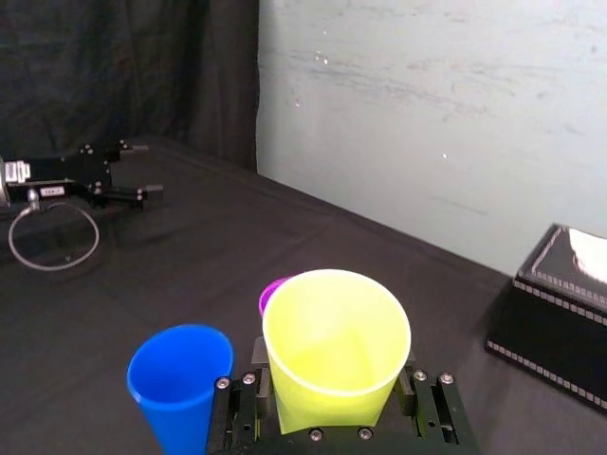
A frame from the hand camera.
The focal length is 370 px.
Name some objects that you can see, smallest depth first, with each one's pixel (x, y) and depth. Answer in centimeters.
1. blue cup: [172, 377], 26.6 cm
2. black box: [550, 321], 30.5 cm

